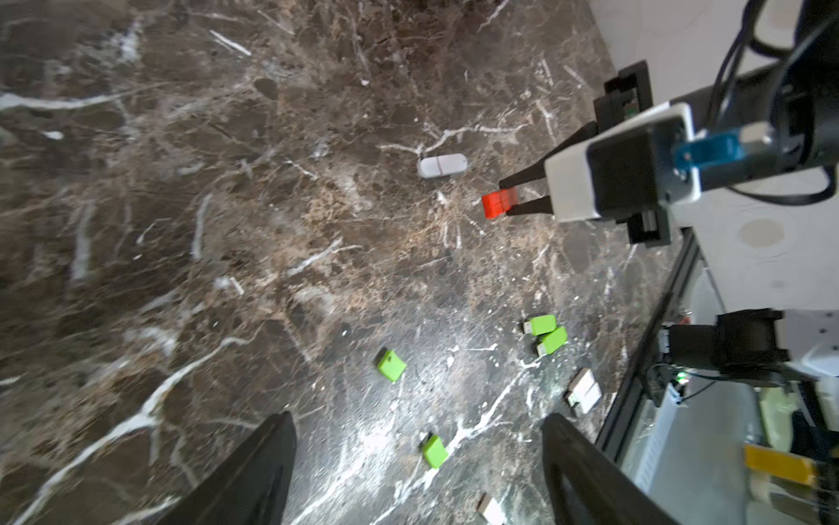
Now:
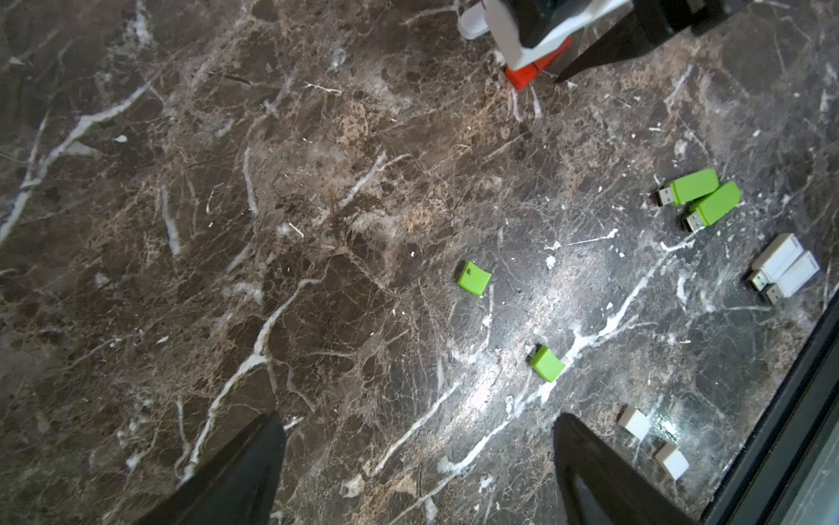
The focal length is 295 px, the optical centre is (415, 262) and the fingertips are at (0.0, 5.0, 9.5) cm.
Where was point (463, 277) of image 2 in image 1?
[384, 362]
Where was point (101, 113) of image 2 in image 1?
[37, 100]
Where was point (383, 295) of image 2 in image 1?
[307, 367]
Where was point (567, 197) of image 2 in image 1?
[468, 312]
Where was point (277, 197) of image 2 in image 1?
[226, 249]
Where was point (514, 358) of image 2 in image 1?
[410, 443]
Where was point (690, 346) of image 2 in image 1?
[530, 445]
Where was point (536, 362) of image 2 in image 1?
[426, 449]
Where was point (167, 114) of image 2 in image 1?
[127, 132]
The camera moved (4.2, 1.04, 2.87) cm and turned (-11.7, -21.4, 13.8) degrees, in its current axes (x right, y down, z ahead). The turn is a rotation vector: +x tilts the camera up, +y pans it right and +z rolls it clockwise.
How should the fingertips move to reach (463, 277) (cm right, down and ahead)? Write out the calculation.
Same point in image 1: (384, 362)
Lens distortion: small
Without the rotation = (384, 362) rotated by (11.7, 21.4, -13.8) degrees = (512, 292)
Shift in x = 512 - 463 = 49 px
Pixels from centre = 512 - 415 = 97 px
Depth = (focal length * move right - pixels from centre * move ahead) / shift = (295 * 4.2 - 97 * 2.87) / 49 = (1239 - 278.39) / 49 = 960.61 / 49 = 19.6 cm
Right of the camera = (x - centre x) * depth / focal length = (463 - 415) * 19.6 / 295 = 3.2 cm
Down from the camera = (y - centre y) * depth / focal length = (277 - 262) * 19.6 / 295 = 1.0 cm
Offset = (right, down, depth) - fingertips = (3.2, 1.0, 19.6) - (0.0, 5.0, 9.5) = (3.2, -4.0, 10.1) cm
Between the fingers? no
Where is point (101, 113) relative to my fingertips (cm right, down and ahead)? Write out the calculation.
Same point in image 1: (37, 100)
Lens distortion: small
Without the rotation = (37, 100) rotated by (11.7, 21.4, -13.8) degrees = (198, 147)
Shift in x = 198 - 101 = 97 px
Pixels from centre = 198 - 415 = -217 px
Depth = (focal length * move right - pixels from centre * move ahead) / shift = (295 * 4.2 - (-217) * 2.87) / 97 = (1239 - (-622.79)) / 97 = 1861.79 / 97 = 19.2 cm
Right of the camera ~ -20.6 cm
Down from the camera ~ -9.2 cm
Offset = (right, down, depth) - fingertips = (-20.6, -9.2, 19.2) - (0.0, 5.0, 9.5) = (-20.6, -14.2, 9.7) cm
Between the fingers? no
